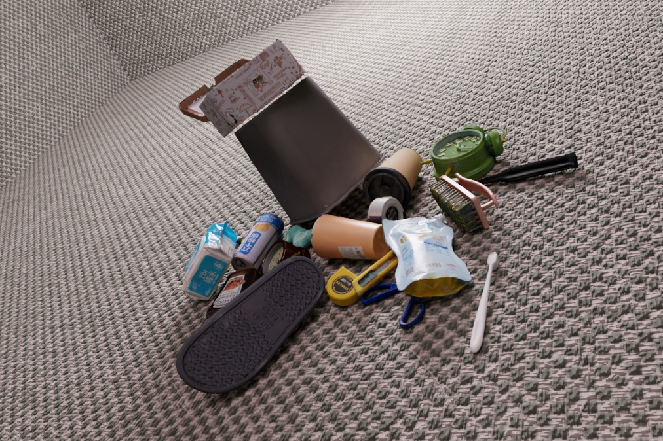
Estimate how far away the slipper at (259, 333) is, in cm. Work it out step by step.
Edge pixels: (315, 263), (191, 386)
Physical size across the line of sight: about 27.4 cm
Size in pixels = sqrt((315 - 191)^2 + (386 - 263)^2) = 175 px
Focal length: about 600 px
Distance = focal length * physical size / size in pixels = 600 * 27.4 / 175 = 93.9 cm
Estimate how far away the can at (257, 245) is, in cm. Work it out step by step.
Edge pixels: (276, 215), (236, 271)
Physical size across the line of sight: about 13.3 cm
Size in pixels = sqrt((276 - 236)^2 + (271 - 215)^2) = 69 px
Distance = focal length * physical size / size in pixels = 600 * 13.3 / 69 = 115.7 cm
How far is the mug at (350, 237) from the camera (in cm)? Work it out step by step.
Edge pixels: (311, 243), (389, 247)
Physical size across the line of sight: about 13.3 cm
Size in pixels = sqrt((389 - 311)^2 + (247 - 243)^2) = 78 px
Distance = focal length * physical size / size in pixels = 600 * 13.3 / 78 = 102.3 cm
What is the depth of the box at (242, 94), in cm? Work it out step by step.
Edge pixels: (190, 116), (284, 44)
Physical size across the line of sight: about 22.8 cm
Size in pixels = sqrt((284 - 190)^2 + (116 - 44)^2) = 118 px
Distance = focal length * physical size / size in pixels = 600 * 22.8 / 118 = 115.9 cm
